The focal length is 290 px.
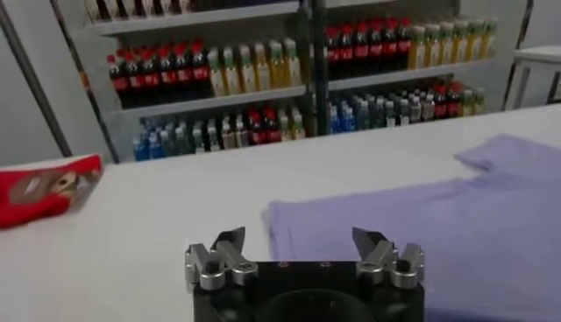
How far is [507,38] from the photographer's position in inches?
54.52

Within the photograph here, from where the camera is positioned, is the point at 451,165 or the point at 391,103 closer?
the point at 451,165

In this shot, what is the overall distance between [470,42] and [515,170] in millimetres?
1268

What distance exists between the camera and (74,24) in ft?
3.645

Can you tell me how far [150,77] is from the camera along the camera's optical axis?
127.1cm

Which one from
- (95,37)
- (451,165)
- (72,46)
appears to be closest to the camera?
(451,165)

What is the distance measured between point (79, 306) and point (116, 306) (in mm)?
43

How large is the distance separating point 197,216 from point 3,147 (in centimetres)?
225.7

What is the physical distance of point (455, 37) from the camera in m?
1.396

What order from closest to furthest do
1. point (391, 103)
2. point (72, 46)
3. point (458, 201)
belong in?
point (458, 201) < point (72, 46) < point (391, 103)

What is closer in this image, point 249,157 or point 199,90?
point 249,157

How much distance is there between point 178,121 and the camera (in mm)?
1549

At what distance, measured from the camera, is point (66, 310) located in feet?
1.014

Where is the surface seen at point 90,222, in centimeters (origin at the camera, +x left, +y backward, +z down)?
(29.4, -44.3, 8.8)

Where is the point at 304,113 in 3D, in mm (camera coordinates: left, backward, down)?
(-123, -1483, -268)

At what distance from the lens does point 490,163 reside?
47.6cm

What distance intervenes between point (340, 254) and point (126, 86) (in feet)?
4.228

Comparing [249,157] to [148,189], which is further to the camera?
[249,157]

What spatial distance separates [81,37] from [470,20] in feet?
5.728

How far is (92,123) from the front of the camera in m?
1.939

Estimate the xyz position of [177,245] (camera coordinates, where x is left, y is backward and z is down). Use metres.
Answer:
(0.136, -0.381, 0.105)

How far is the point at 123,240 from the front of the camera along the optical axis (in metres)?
0.401

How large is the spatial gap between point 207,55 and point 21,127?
1.486 meters
